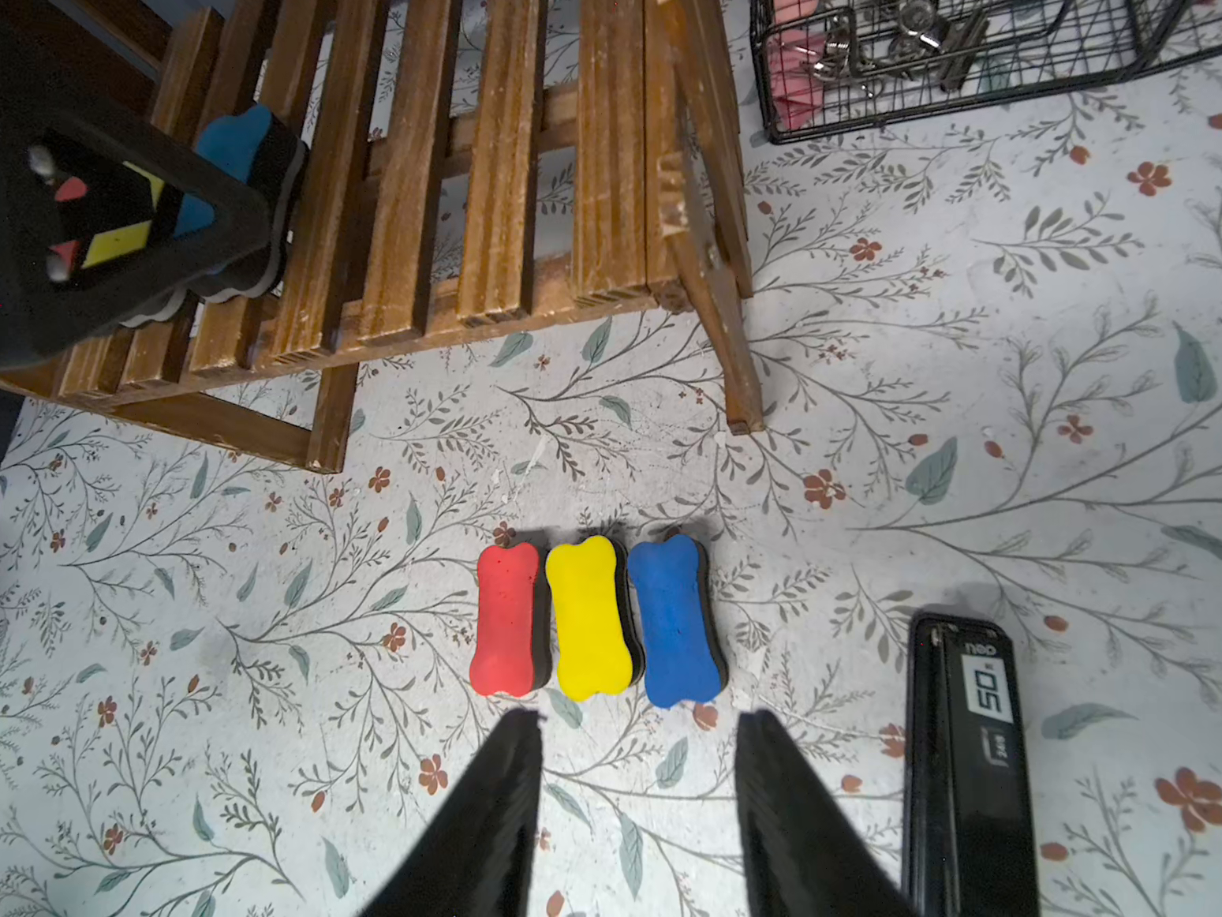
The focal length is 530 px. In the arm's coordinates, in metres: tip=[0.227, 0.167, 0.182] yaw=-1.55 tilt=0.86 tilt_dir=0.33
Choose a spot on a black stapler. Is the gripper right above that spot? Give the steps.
Black stapler: at (966, 750)
Spot straight below the gripper: (766, 676)
Offset right in the picture ≈ 0.073 m
Offset up in the picture ≈ -0.019 m
Picture right, in the arm's axes = (cos(yaw), sin(yaw)) = (cos(-1.55), sin(-1.55)) = (0.021, -1.000)
Picture up, in the arm's axes = (-sin(yaw), cos(yaw)) = (1.000, 0.021)
Move = offset right · picture right + offset up · picture up = 0.073 · (0.021, -1.000) + (-0.019) · (1.000, 0.021) = (-0.017, -0.073) m
New position = tip + move = (0.227, 0.167) + (-0.017, -0.073) = (0.210, 0.094) m
Length of the move = √((-0.017)² + (-0.073)²) = 0.075 m
Lined up (within 0.02 m)? 0.075 ≥ 0.02, so no
